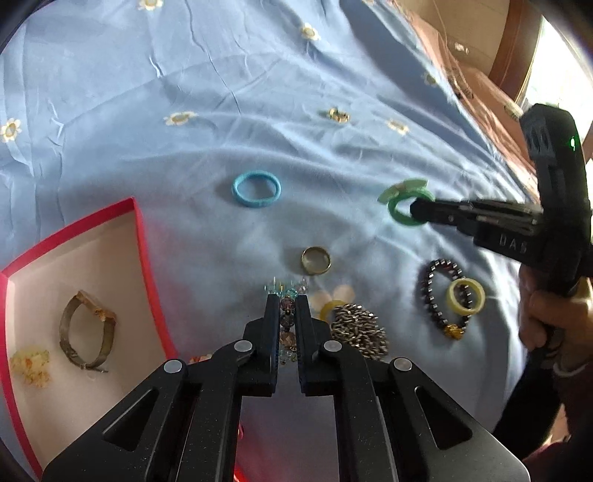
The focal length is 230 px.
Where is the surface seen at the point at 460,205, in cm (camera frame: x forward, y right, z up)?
(13.5, 13.3, 2.9)

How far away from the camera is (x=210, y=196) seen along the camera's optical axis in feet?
0.64

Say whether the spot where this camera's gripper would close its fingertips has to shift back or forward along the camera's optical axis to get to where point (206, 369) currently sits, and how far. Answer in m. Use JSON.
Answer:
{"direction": "back", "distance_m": 0.066}

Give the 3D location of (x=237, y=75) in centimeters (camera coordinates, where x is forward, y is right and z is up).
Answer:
(30.0, -8.2, 28.1)

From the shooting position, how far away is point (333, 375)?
0.223 feet

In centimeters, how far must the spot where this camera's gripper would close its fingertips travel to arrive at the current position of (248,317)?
3.3

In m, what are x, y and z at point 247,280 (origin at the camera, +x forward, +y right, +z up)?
(0.160, -0.028, -0.026)

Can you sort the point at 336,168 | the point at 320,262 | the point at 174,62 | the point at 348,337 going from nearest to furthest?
the point at 348,337, the point at 320,262, the point at 336,168, the point at 174,62

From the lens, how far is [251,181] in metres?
0.20

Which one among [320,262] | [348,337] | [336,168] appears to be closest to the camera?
[348,337]

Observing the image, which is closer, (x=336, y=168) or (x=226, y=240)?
(x=226, y=240)

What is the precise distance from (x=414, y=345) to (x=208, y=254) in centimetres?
17.1

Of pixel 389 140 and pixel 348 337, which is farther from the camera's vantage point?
pixel 389 140

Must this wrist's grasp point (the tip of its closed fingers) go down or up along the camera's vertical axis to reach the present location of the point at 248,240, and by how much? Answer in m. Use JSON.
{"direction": "up", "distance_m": 0.037}

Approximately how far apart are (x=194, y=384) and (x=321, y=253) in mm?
135

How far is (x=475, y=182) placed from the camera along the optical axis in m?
0.24

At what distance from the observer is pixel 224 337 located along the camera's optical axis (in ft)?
0.45

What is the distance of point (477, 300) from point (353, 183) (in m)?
0.16

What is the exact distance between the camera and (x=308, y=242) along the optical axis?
0.18 m

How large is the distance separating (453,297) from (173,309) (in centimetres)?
22.1

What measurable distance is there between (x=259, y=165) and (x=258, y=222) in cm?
5.9

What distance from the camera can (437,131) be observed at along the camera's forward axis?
0.37 meters

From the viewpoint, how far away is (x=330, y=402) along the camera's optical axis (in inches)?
4.57

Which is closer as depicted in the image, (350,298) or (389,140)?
(350,298)

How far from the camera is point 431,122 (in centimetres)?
38.0

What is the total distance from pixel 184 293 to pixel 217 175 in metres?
0.11

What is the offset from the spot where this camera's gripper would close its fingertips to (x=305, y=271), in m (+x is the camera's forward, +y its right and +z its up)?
(0.038, 0.015, 0.014)
